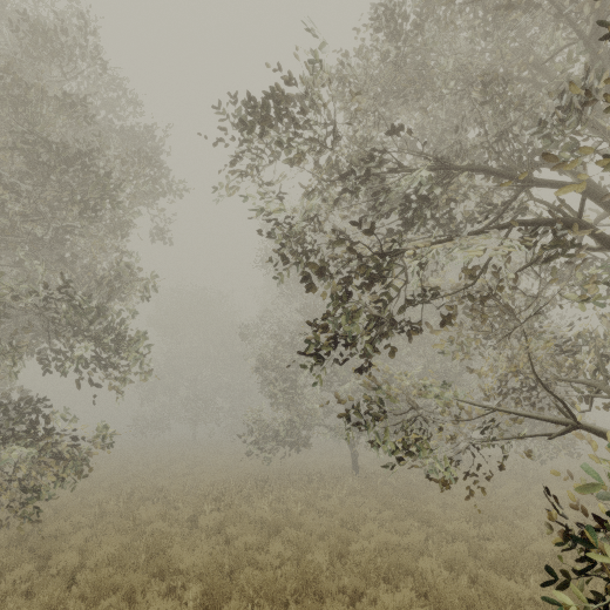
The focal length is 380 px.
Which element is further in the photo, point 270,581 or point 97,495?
point 97,495

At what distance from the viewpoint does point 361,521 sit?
11.2 m

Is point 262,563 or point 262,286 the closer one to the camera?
point 262,563

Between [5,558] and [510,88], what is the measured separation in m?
12.1

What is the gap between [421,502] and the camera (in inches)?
497

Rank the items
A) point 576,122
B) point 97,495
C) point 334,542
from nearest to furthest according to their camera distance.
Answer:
point 576,122
point 334,542
point 97,495

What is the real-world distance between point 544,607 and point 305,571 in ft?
13.0

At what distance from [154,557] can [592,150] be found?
10.0 meters

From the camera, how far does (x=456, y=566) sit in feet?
27.8

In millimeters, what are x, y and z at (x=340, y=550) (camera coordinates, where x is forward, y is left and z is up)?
(8568, -740, -5322)

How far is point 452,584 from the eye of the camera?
703 centimetres

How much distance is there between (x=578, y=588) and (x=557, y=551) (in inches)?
275

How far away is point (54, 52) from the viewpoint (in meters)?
7.47

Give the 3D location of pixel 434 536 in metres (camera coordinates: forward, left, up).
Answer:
(9.43, -3.02, -5.44)

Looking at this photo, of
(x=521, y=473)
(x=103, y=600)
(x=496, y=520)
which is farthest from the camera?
(x=521, y=473)

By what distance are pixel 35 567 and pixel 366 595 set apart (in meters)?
7.09

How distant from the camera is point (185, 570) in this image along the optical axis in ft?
25.5

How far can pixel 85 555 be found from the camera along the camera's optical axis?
27.2 feet

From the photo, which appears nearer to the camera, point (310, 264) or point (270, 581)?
point (310, 264)

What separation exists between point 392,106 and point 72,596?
11.0 meters

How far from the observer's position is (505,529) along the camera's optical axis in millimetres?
9431

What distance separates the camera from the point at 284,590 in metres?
6.58
